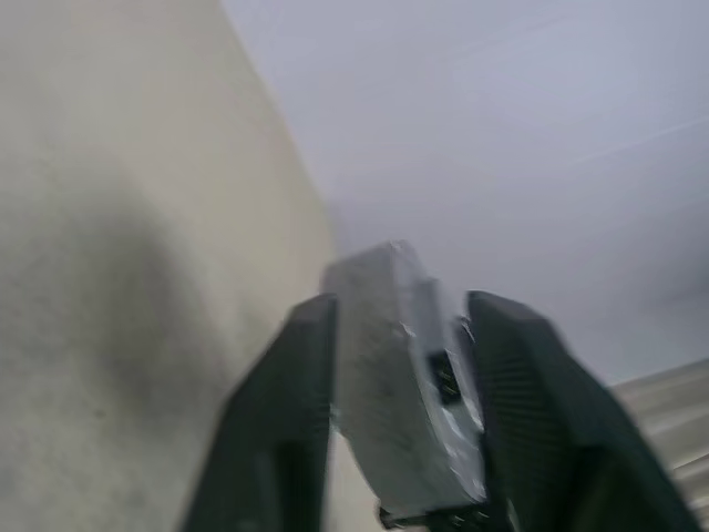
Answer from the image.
distance from camera to the surface at (557, 377) - 7 cm
camera depth of the surface at (164, 246) - 23 cm
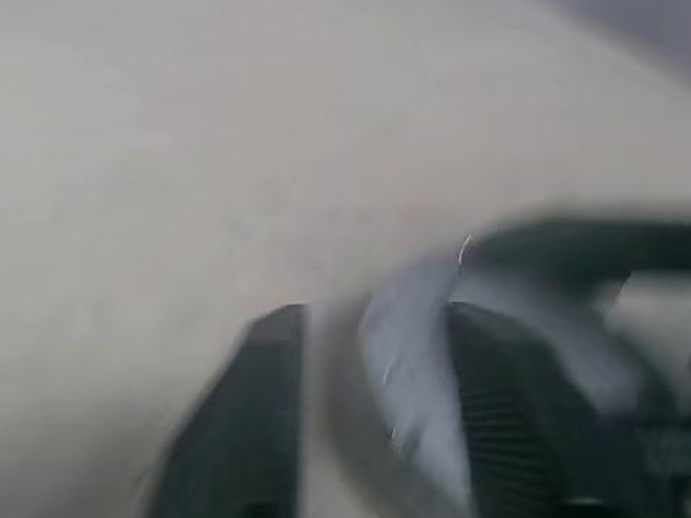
distance from camera to the surface at (603, 440) - 6 cm
camera depth of the surface at (86, 369) - 15 cm
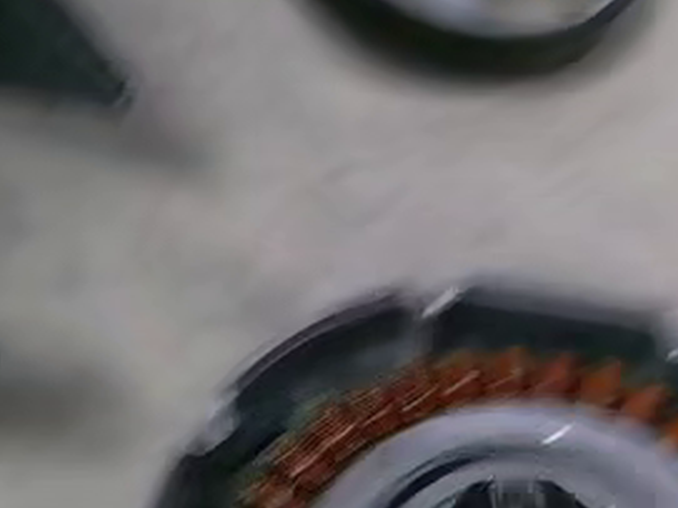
distance from camera to the surface at (364, 176) - 17 cm
camera depth of the surface at (311, 464) - 11 cm
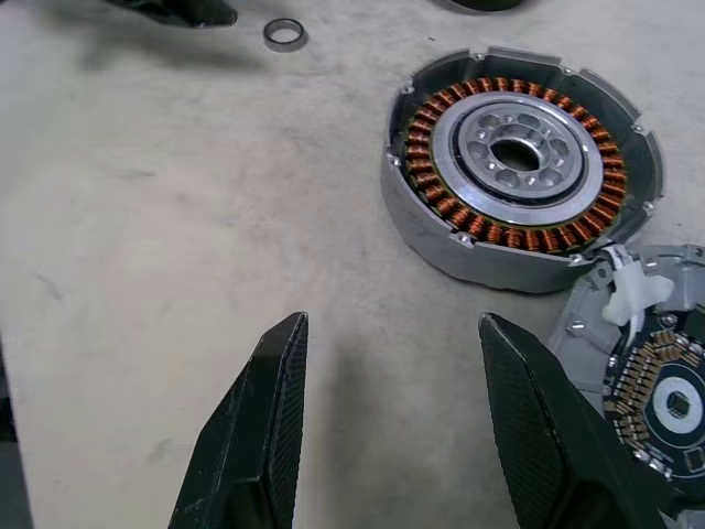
distance from camera to the surface at (145, 193) - 16 cm
camera depth of the surface at (519, 158) - 15 cm
